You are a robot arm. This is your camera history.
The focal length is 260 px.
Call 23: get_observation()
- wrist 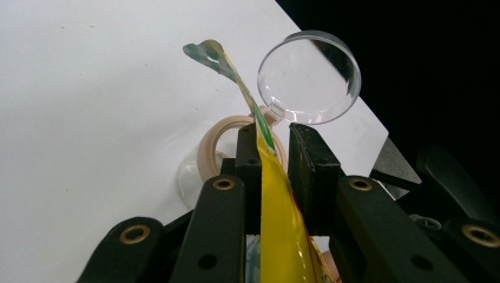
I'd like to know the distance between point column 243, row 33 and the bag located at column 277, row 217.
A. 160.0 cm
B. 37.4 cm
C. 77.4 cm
B
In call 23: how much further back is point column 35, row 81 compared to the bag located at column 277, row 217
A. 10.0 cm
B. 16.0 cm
B
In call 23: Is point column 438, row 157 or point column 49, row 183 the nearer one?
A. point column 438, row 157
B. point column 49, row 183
B
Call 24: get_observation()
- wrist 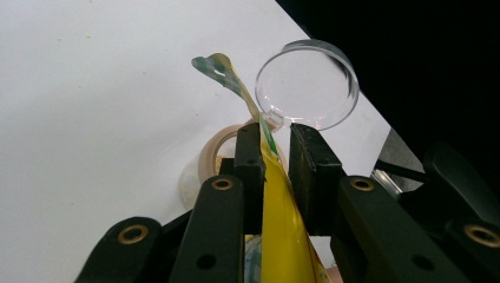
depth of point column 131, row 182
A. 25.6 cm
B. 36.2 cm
A
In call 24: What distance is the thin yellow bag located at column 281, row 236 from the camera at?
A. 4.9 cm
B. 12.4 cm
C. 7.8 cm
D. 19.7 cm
C
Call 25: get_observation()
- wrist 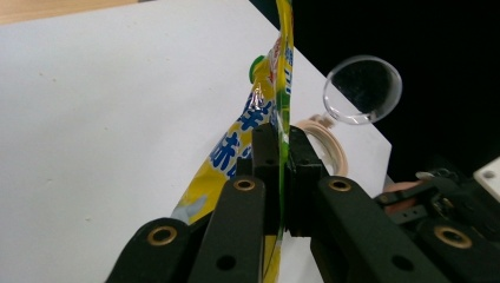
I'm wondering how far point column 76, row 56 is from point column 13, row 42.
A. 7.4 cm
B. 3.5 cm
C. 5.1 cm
C
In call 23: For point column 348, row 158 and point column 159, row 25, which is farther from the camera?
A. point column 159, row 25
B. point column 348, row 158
B
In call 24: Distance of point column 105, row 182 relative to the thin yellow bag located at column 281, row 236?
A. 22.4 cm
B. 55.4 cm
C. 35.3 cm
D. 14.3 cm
A
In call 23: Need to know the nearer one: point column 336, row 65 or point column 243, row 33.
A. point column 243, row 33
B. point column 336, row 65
B
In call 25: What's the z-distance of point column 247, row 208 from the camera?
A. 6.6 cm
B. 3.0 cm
A
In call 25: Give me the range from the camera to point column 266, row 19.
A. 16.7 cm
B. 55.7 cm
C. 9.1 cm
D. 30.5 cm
B
